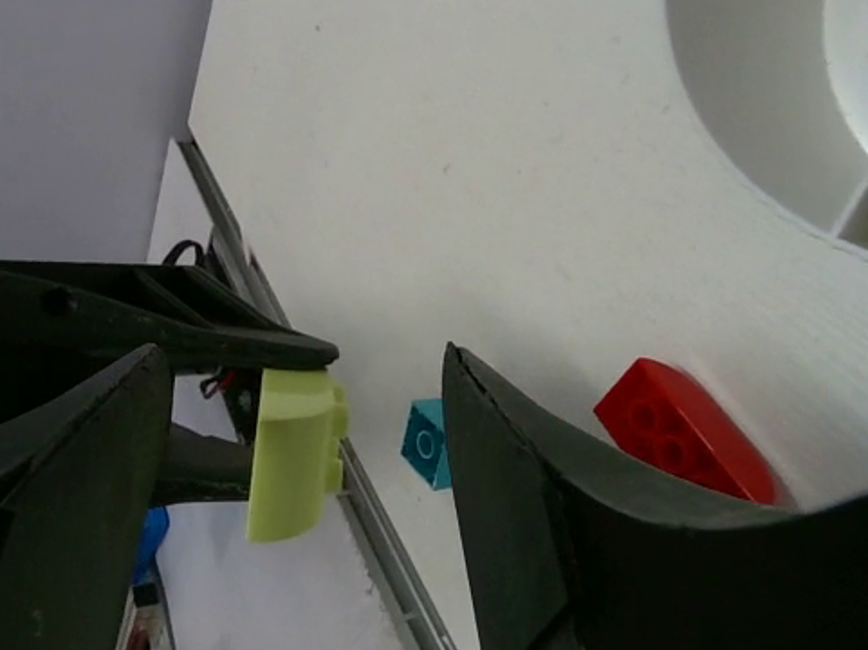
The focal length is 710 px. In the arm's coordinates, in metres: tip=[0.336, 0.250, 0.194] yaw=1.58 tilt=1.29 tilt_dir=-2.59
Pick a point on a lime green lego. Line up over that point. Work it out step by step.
Lime green lego: at (302, 427)
Where the gripper would land: (778, 351)
Offset right in the picture: about -0.019 m
Offset up in the picture: about -0.017 m
Picture right, in the arm's axes = (cos(yaw), sin(yaw)) = (cos(1.58), sin(1.58)) = (-0.009, 1.000)
Picture up, in the arm's axes = (-sin(yaw), cos(yaw)) = (-1.000, -0.009)
Move = offset right * picture right + offset up * picture up = -0.019 * (-0.009, 1.000) + (-0.017) * (-1.000, -0.009) = (0.017, -0.019) m
New position = tip + move = (0.336, 0.250) + (0.017, -0.019) = (0.353, 0.231) m
Distance to move = sqrt(0.017^2 + (-0.019)^2) = 0.025 m
Lined up to begin with (within 0.02 m)? 0.025 >= 0.02, so no
